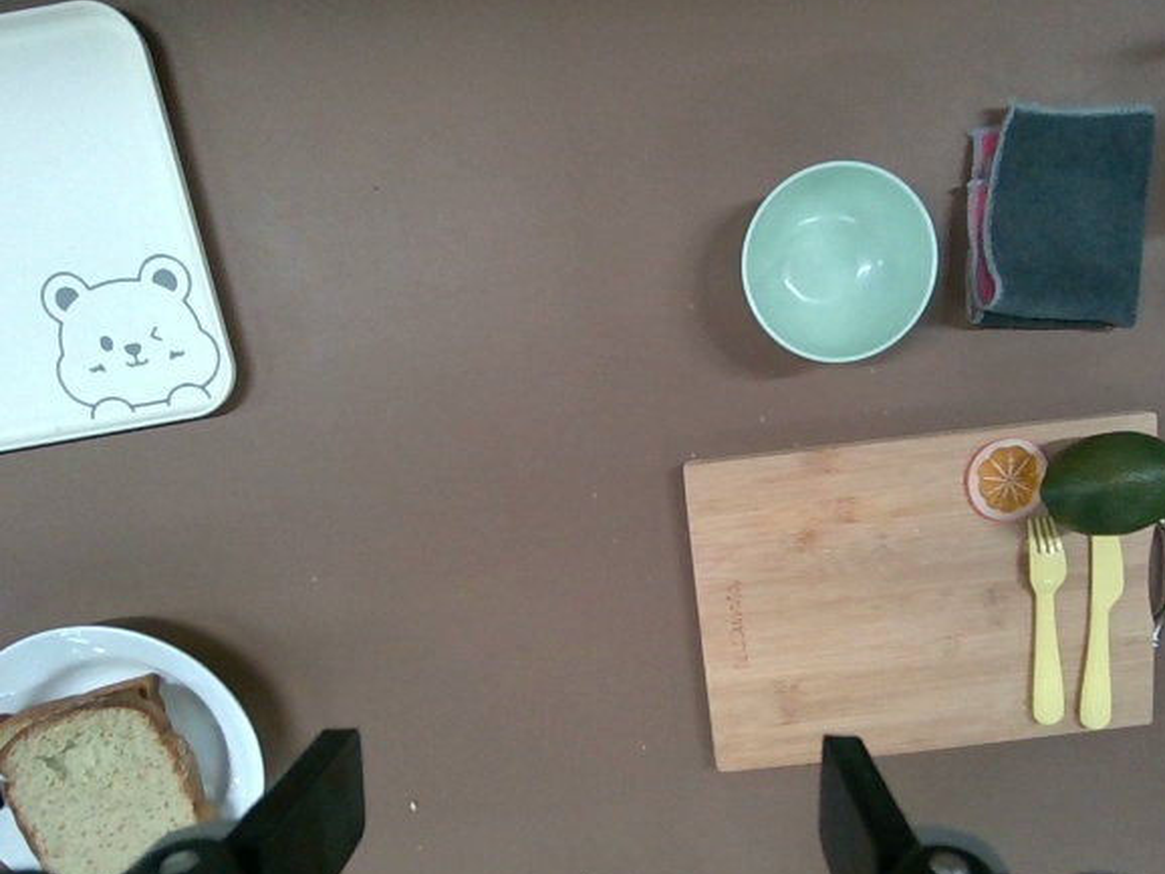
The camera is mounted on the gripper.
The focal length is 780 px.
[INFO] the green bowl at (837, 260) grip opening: 120 mm.
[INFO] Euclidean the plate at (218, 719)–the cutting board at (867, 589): 483 mm.
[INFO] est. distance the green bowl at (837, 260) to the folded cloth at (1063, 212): 146 mm.
